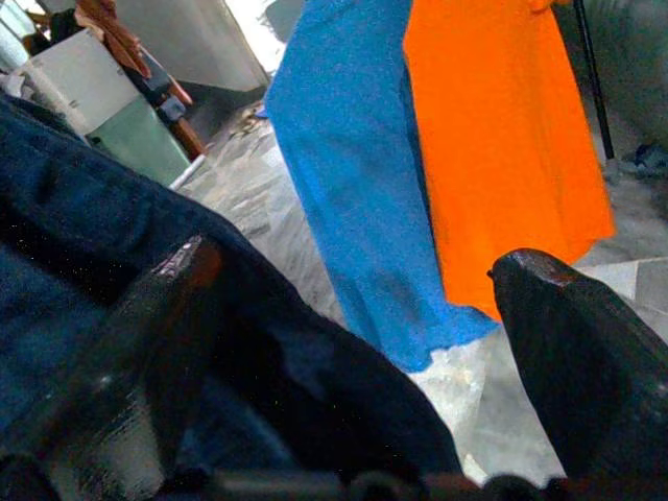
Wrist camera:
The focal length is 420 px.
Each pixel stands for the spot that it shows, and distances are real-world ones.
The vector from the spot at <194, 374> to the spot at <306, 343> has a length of 6.4 centimeters.
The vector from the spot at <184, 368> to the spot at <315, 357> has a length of 7.4 centimeters.
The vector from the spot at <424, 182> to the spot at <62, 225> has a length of 60.0 centimeters.
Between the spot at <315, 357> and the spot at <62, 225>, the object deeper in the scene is the spot at <315, 357>.
